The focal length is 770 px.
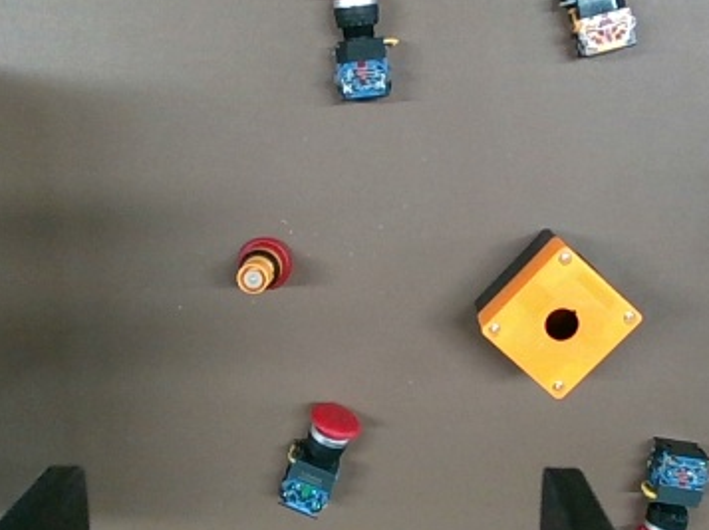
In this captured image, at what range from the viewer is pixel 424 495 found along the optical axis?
596 millimetres

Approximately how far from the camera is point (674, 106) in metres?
0.514

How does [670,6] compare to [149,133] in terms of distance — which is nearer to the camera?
[670,6]

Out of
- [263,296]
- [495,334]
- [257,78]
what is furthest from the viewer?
[263,296]

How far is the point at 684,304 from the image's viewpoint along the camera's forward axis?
1.795ft

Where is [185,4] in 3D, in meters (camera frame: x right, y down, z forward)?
(-0.115, -0.178, 0.520)

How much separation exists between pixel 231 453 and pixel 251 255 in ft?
0.535

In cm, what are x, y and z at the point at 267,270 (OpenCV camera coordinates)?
(-5.8, 0.4, 52.0)

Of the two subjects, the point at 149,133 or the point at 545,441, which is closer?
the point at 149,133

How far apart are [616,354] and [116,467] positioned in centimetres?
39.0

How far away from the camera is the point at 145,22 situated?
20.67 inches

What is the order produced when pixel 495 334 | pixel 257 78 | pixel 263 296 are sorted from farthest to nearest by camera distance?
pixel 263 296
pixel 257 78
pixel 495 334

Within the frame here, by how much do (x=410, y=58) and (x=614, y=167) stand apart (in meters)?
0.161

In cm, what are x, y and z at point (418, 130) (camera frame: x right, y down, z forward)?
(4.4, -9.4, 53.0)

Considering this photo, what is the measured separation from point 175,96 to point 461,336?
26.6 centimetres

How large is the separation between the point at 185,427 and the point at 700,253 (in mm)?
400

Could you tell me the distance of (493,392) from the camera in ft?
1.877

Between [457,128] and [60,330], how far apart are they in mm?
329

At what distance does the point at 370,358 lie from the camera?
0.572 meters

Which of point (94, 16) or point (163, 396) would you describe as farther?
point (163, 396)

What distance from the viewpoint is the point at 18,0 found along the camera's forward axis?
527mm

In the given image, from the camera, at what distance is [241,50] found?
525mm

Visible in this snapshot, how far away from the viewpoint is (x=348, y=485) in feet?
1.962
